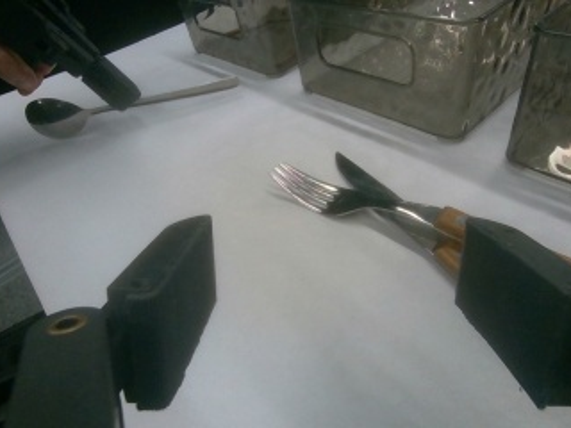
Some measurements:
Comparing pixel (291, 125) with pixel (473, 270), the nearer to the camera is pixel (473, 270).
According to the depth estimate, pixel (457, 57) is 211 millimeters from the camera.
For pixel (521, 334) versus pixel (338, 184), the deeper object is pixel (338, 184).
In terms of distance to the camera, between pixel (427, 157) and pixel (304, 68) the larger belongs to pixel (304, 68).
